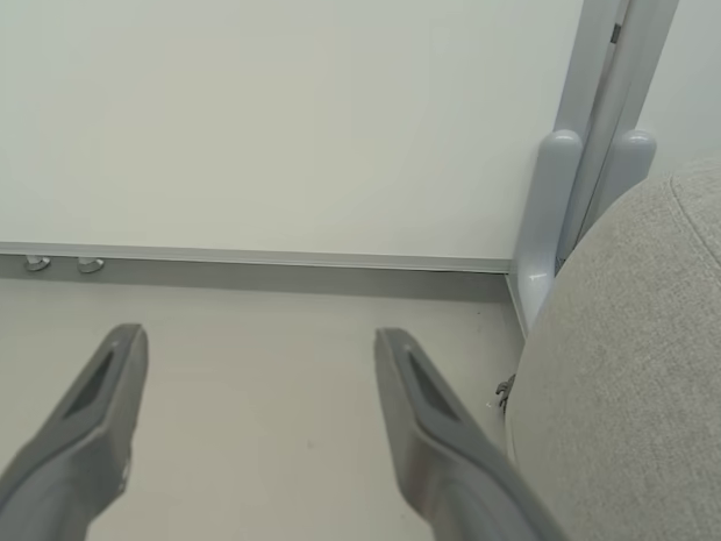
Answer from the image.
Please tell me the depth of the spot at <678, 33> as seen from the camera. It's 54.8 cm away.
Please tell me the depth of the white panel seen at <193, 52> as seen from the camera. It's 54.9 cm away.
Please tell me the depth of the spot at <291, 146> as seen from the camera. It's 60.7 cm away.
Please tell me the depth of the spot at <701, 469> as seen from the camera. It's 22.7 cm away.
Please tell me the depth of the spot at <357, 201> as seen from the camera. It's 64.5 cm away.
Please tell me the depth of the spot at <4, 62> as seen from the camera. It's 54.7 cm away.
